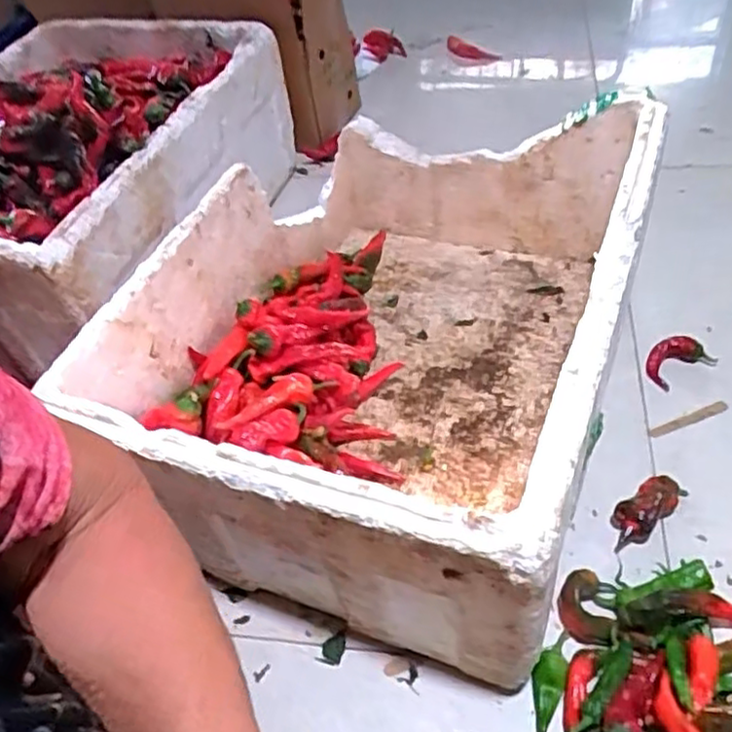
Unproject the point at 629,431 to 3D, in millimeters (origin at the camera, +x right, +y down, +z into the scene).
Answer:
(296, 74, 771)

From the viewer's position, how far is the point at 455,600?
491 mm

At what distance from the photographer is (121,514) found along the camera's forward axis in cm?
32.5

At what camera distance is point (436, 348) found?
2.807ft

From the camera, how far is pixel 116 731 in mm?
296

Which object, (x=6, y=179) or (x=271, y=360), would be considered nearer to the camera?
(x=271, y=360)

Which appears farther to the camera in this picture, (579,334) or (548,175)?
(548,175)

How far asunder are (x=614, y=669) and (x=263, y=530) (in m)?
0.322

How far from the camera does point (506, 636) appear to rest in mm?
506

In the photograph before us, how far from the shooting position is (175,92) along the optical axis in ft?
3.256

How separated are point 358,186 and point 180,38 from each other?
455mm

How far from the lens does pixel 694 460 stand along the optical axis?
0.742 m

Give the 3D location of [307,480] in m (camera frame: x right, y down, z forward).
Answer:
(-0.041, 0.080, 0.482)

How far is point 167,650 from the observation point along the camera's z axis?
0.298 metres

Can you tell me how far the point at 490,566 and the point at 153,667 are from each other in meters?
0.219

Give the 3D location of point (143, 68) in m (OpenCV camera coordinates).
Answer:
(-0.356, -0.476, 1.098)

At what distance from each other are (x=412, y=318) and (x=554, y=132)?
30.6cm

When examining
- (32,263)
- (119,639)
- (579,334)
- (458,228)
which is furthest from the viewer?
(458,228)

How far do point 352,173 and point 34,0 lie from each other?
45.29 inches

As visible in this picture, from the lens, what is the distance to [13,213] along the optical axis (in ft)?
2.580

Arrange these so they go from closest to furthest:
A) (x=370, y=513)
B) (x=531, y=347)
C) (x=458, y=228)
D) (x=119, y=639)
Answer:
(x=119, y=639) → (x=370, y=513) → (x=531, y=347) → (x=458, y=228)

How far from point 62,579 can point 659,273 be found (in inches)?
32.94

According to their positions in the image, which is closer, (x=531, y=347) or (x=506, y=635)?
(x=506, y=635)
